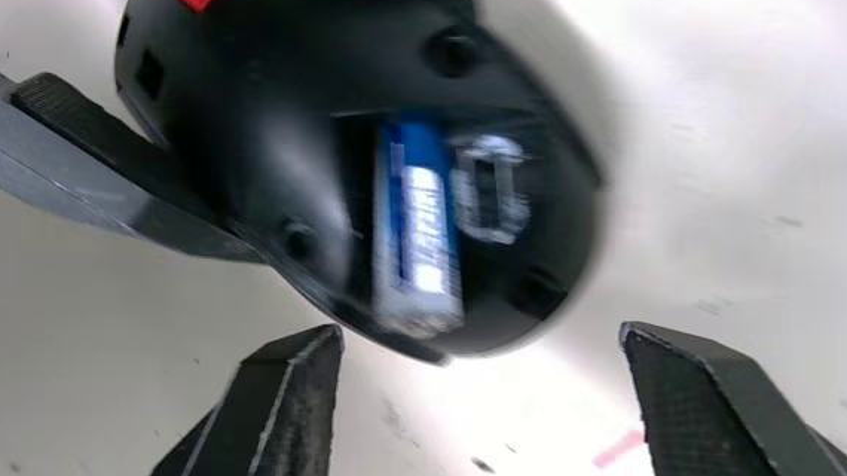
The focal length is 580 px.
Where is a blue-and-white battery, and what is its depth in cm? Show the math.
Location: (416, 302)
Endpoints: (418, 118), (418, 336)
Span in pixels = 336 - 118 = 218 px
Real span ~ 3.8 cm
Distance = focal length * real span / span in pixels = 580 * 3.8 / 218 = 10.1 cm
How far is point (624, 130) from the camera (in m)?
0.116
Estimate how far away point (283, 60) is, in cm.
10.3
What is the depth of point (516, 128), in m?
0.101
